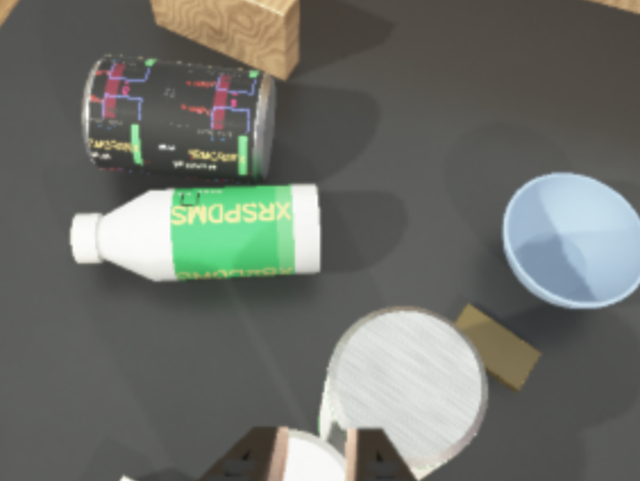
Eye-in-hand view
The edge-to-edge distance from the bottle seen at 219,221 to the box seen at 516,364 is 88 millimetres.
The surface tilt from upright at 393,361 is 90°.
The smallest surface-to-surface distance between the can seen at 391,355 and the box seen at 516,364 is 29 millimetres.
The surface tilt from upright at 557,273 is 90°.
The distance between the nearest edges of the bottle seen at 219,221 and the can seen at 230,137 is 6 millimetres.
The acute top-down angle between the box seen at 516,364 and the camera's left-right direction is 37°.
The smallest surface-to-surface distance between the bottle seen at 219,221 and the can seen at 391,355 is 59 millimetres.
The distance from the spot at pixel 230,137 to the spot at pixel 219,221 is 54 millimetres.
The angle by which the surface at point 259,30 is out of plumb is 0°.
